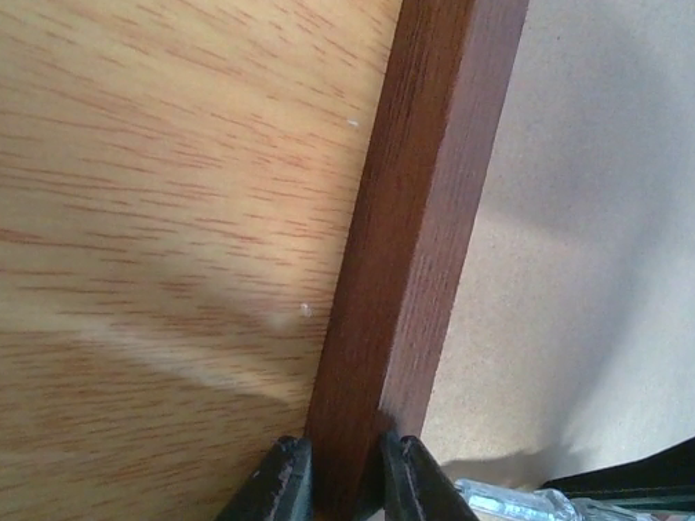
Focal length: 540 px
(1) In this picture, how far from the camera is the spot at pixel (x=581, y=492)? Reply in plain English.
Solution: About 0.153 m.
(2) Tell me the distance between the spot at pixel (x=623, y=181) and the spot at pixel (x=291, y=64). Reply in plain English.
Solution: Somewhere around 0.132 m.
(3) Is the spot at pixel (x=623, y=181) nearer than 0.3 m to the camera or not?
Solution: Yes
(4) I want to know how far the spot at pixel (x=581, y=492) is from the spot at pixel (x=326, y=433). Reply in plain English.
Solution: approx 0.098 m
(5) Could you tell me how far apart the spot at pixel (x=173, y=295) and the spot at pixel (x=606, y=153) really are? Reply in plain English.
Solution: Roughly 0.136 m.
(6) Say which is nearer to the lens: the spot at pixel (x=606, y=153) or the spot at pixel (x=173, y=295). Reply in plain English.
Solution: The spot at pixel (x=173, y=295) is nearer.
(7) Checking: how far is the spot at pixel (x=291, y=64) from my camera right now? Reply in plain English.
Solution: That's 0.081 m.
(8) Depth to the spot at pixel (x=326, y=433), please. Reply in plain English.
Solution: About 0.095 m from the camera.
